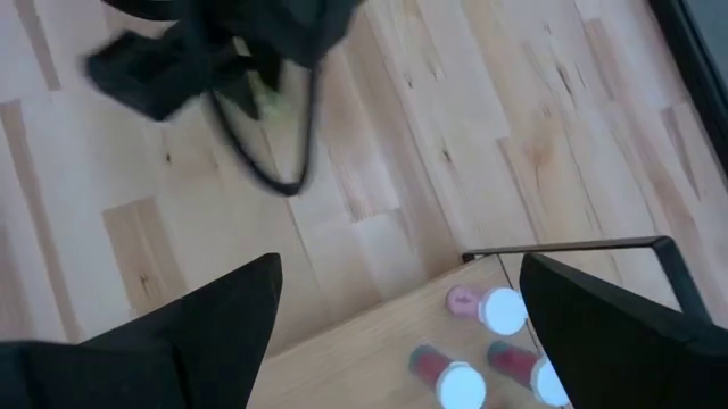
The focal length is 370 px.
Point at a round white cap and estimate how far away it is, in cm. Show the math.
Location: (461, 384)
Edges: (437, 385), (485, 385)
Size in the image = 485 − 437 = 48 px
True size ≈ 2.7 cm
Depth = focal length × true size / size in the image = 370 × 2.7 / 48 = 20.8 cm
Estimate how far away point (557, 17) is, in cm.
38.3
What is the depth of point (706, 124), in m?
0.399
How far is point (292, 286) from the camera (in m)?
0.293
